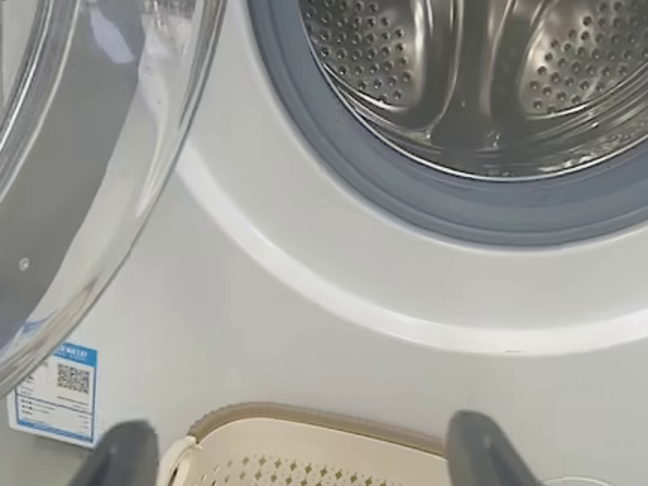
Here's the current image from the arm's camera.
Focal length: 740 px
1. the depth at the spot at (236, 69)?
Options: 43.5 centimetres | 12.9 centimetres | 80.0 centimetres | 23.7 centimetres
43.5 centimetres
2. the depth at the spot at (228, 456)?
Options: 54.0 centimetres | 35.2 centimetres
54.0 centimetres
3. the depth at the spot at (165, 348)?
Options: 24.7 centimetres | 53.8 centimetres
53.8 centimetres
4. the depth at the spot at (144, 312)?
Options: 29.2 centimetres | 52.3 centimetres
52.3 centimetres
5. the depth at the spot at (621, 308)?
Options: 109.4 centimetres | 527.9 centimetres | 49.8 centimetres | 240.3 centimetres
49.8 centimetres
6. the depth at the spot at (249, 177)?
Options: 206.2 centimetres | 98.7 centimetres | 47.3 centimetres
47.3 centimetres
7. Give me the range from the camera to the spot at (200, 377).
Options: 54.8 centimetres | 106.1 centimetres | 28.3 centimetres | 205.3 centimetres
54.8 centimetres
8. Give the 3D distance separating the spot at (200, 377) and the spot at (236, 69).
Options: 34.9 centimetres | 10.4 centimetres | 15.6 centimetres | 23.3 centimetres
23.3 centimetres
